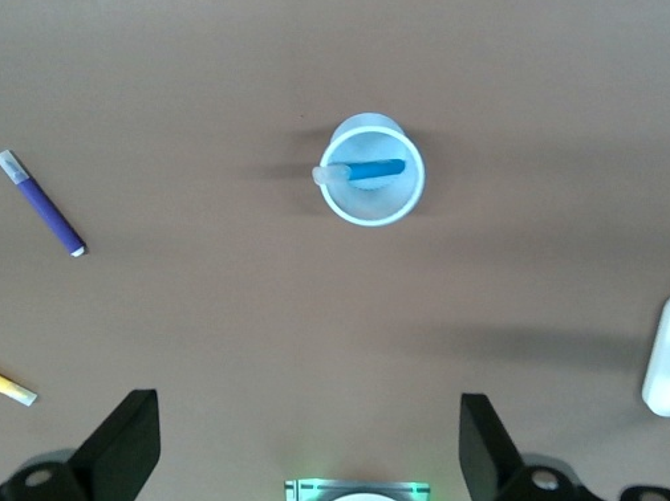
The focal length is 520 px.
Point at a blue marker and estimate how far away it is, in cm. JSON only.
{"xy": [7, 161], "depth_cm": 54.0}
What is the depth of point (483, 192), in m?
0.547
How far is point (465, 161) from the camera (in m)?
0.536
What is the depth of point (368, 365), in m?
0.624
